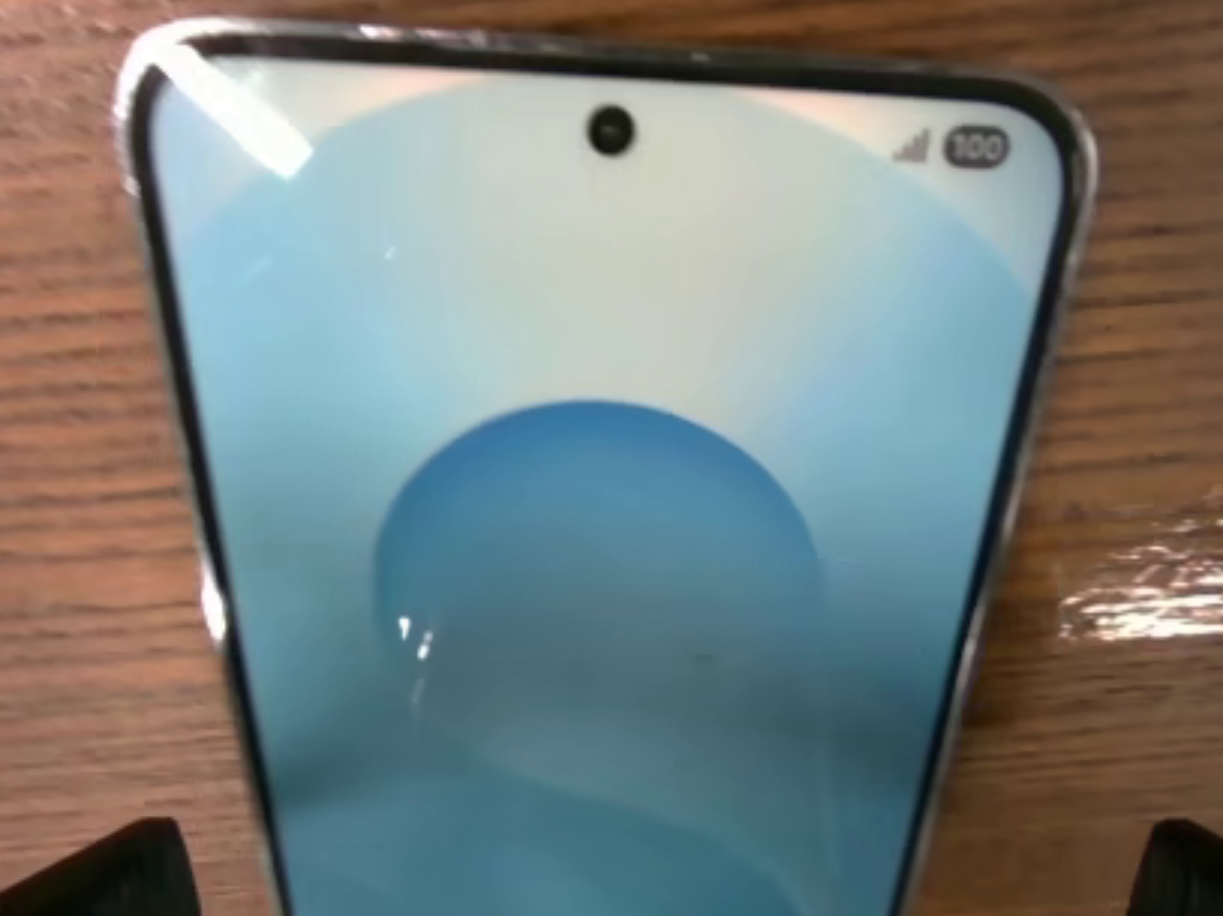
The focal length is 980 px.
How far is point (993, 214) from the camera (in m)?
0.08
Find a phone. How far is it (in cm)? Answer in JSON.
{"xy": [608, 301], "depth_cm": 8.2}
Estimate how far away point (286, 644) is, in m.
0.10
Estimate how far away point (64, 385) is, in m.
0.09
